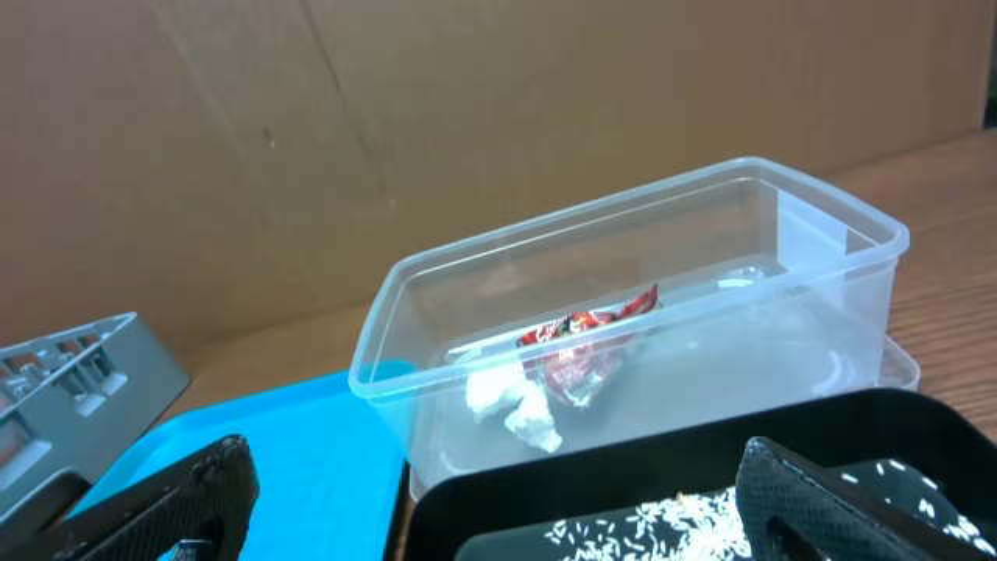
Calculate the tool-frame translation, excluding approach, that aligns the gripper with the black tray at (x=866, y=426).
right 19.1 centimetres; down 10.5 centimetres

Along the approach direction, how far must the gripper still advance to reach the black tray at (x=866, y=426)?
13.3 centimetres

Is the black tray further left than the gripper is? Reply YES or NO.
NO

